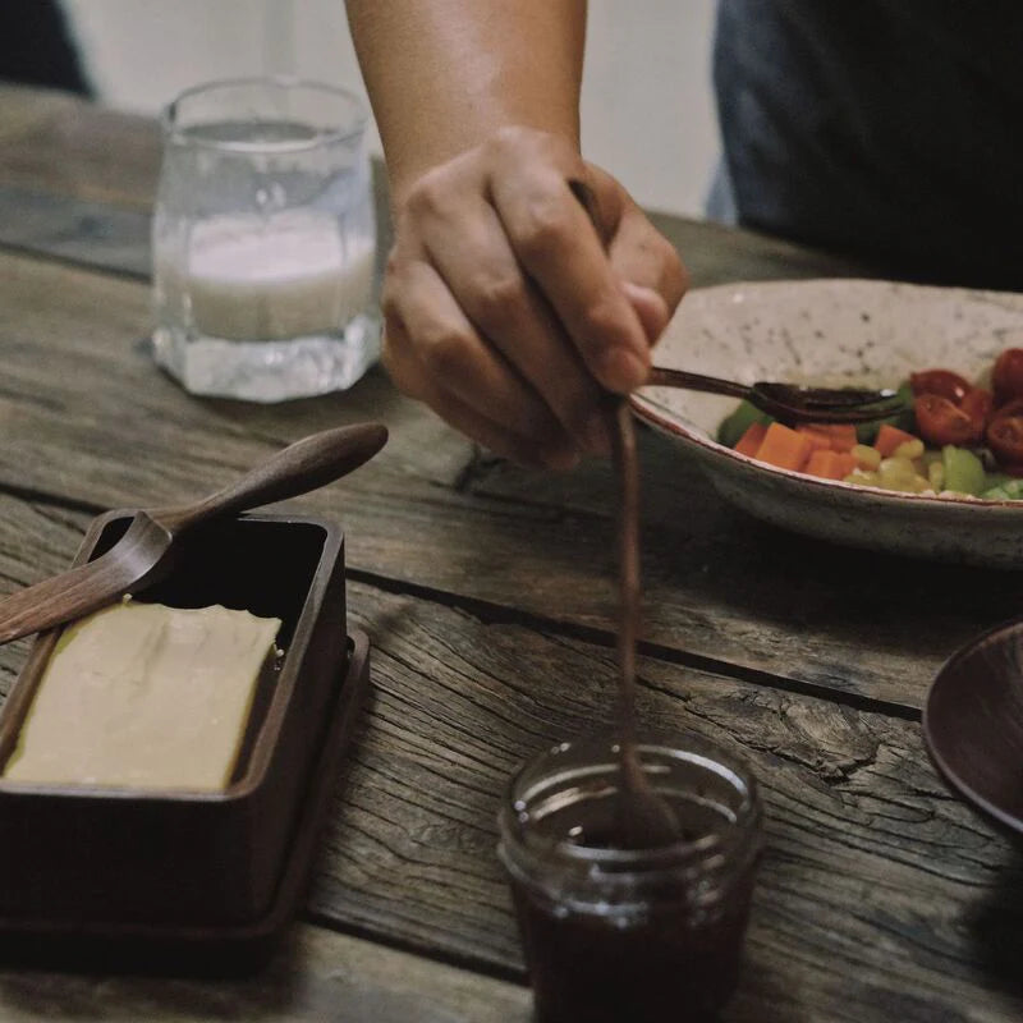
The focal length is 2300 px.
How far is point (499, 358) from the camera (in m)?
0.567
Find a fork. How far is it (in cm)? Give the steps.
Location: (790, 397)
Opposite edges: (647, 379), (898, 412)
Size in the image = √((898 - 647)² + (412 - 379)²) = 253 px
Real size ≈ 7.5 cm
Distance from the camera = focal length × real size / size in the image = 2300 × 7.5 / 253 = 68.2 cm
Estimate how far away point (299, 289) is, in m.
0.757
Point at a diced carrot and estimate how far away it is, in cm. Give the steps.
Location: (830, 435)
Opposite edges: (796, 427), (856, 440)
Size in the image = √((856 - 796)² + (440 - 427)²) = 61 px
Real size ≈ 1.8 cm
Distance from the camera = focal length × real size / size in the image = 2300 × 1.8 / 61 = 67.9 cm
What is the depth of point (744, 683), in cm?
60.2
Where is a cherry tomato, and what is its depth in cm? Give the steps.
Location: (944, 421)
Opposite edges: (913, 404), (978, 439)
Size in the image = √((978 - 913)² + (439 - 404)²) = 74 px
Real size ≈ 2.2 cm
Distance from the camera = focal length × real size / size in the image = 2300 × 2.2 / 74 = 68.4 cm
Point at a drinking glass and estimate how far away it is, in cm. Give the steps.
Location: (265, 242)
Opposite edges: (265, 78), (265, 400)
Size in the image = 400 - 78 = 322 px
Real size ≈ 10.8 cm
Distance from the camera = focal length × real size / size in the image = 2300 × 10.8 / 322 = 77.1 cm
